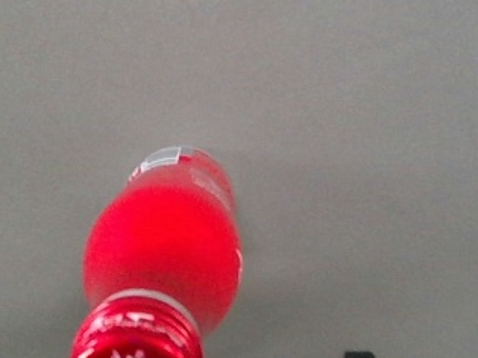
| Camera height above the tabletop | 29.1cm |
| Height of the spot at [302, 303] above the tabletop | 0.0cm |
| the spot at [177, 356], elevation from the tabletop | 18.2cm |
